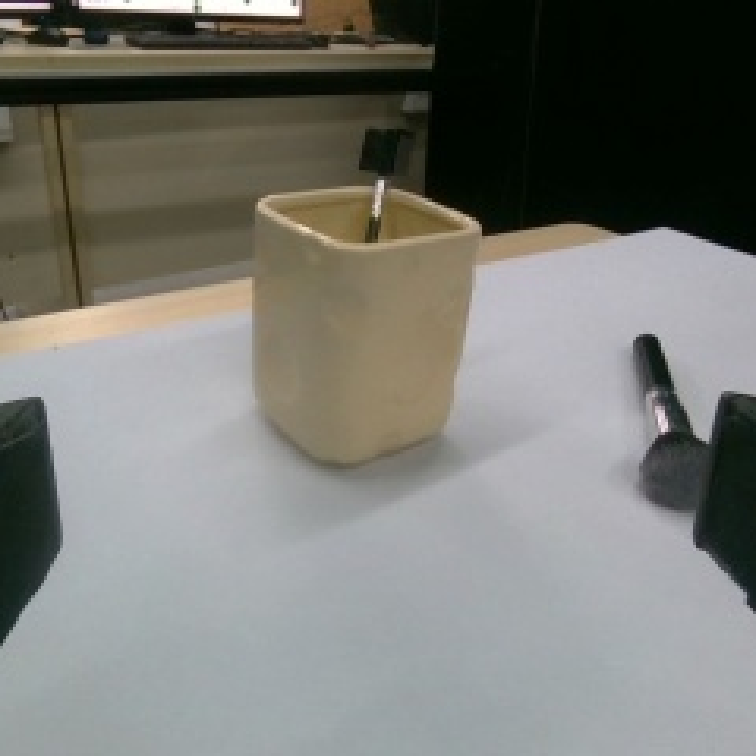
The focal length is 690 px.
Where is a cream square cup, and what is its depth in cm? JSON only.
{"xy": [360, 326], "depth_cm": 27.5}
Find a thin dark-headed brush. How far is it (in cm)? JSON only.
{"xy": [379, 159], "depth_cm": 33.6}
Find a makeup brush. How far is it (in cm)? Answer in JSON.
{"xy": [663, 420], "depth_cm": 33.6}
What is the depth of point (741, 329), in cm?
47.8
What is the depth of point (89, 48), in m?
1.44
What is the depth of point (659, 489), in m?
0.30
